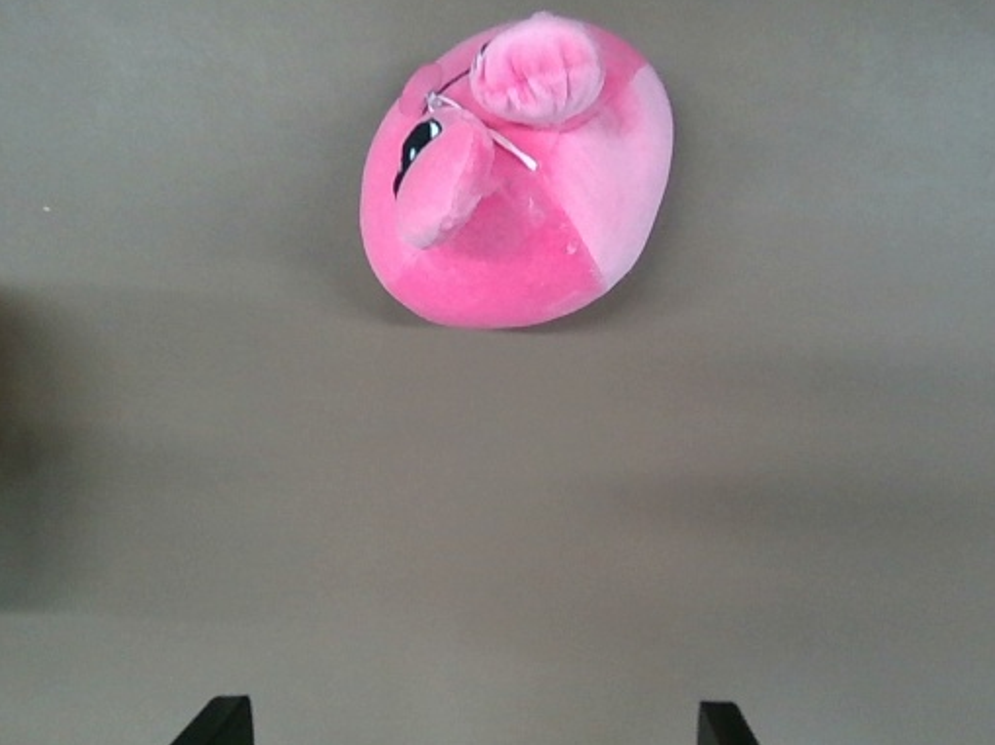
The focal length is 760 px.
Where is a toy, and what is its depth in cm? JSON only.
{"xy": [517, 167], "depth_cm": 34.4}
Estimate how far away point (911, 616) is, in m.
0.60
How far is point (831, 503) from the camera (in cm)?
56.5
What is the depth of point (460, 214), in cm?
31.2
